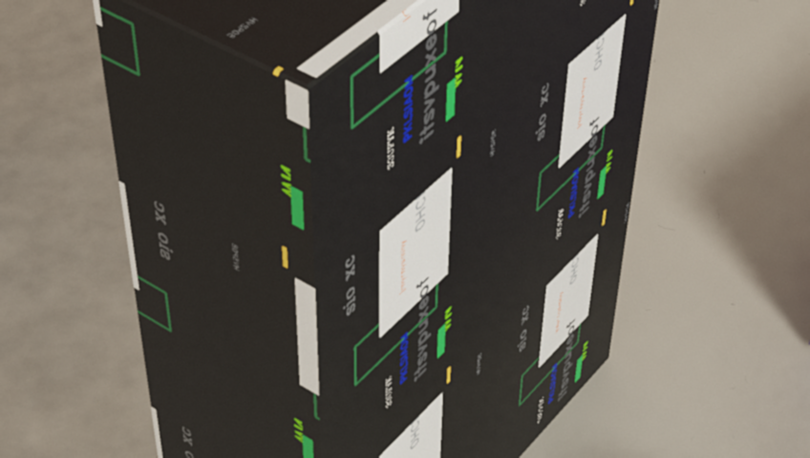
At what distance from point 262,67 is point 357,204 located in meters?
0.049

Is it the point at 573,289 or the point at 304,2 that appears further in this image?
the point at 573,289

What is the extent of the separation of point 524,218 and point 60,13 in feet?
6.235

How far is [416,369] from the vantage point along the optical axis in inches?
17.88

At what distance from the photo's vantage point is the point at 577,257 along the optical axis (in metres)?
0.522

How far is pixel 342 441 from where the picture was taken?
0.433 m

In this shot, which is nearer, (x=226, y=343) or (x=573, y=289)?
(x=226, y=343)

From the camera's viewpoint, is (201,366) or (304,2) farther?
(201,366)

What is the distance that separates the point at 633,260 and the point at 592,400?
0.076 meters

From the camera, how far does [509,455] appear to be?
1.801ft

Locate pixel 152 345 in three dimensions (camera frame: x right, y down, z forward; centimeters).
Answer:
(-7.0, 3.3, 45.0)

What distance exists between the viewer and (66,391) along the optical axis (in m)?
1.754

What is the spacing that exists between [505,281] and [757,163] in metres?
0.233

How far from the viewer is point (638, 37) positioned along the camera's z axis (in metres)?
0.485

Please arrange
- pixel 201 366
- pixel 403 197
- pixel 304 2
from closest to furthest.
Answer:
pixel 304 2 < pixel 403 197 < pixel 201 366

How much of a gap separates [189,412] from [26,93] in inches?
69.02

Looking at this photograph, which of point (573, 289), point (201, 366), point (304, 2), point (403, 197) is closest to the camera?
point (304, 2)

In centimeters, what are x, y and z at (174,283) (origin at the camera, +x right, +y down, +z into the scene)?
(-6.0, 1.4, 42.4)

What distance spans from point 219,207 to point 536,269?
0.450ft

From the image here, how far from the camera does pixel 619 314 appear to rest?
2.004 ft

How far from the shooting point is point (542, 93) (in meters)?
0.445

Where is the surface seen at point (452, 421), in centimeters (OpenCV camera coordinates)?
(1.4, 5.9, 49.3)

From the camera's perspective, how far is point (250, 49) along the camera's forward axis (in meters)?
0.354
